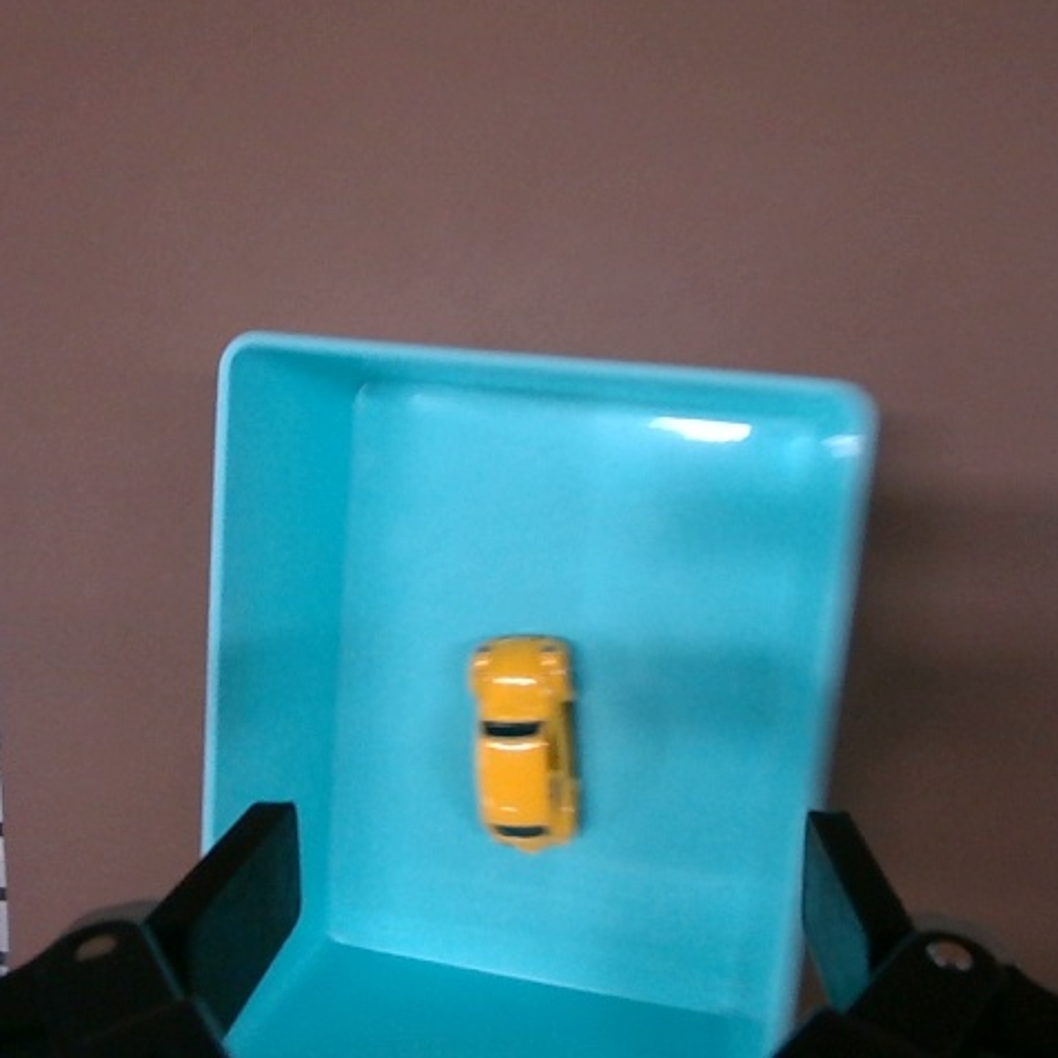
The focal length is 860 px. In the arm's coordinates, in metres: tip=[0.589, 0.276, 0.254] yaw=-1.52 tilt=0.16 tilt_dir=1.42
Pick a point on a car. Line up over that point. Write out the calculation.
Car: at (526, 741)
Where the gripper would land: (668, 632)
Error right in the picture ≈ -0.063 m
Error up in the picture ≈ -0.046 m
Picture right, in the arm's axes = (cos(yaw), sin(yaw)) = (cos(-1.52), sin(-1.52)) = (0.051, -0.999)
Picture up, in the arm's axes = (-sin(yaw), cos(yaw)) = (0.999, 0.051)
Move = error right * picture right + error up * picture up = -0.063 * (0.051, -0.999) + (-0.046) * (0.999, 0.051) = (-0.049, 0.061) m
New position = tip + move = (0.589, 0.276) + (-0.049, 0.061) = (0.540, 0.337) m
Length of the move = sqrt((-0.049)^2 + 0.061^2) = 0.078 m
Already lined up (within 0.02 m)? 0.078 >= 0.02, so no
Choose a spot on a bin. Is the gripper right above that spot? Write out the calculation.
Bin: at (231, 615)
Where the gripper would land: (668, 632)
Error right in the picture ≈ -0.176 m
Error up in the picture ≈ 0.021 m
Picture right, in the arm's axes = (cos(yaw), sin(yaw)) = (cos(-1.52), sin(-1.52)) = (0.051, -0.999)
Picture up, in the arm's axes = (-sin(yaw), cos(yaw)) = (0.999, 0.051)
Move = error right * picture right + error up * picture up = -0.176 * (0.051, -0.999) + 0.021 * (0.999, 0.051) = (0.012, 0.177) m
New position = tip + move = (0.589, 0.276) + (0.012, 0.177) = (0.601, 0.453) m
Length of the move = sqrt(0.012^2 + 0.177^2) = 0.177 m
Lined up (within 0.02 m)? 0.177 >= 0.02, so no
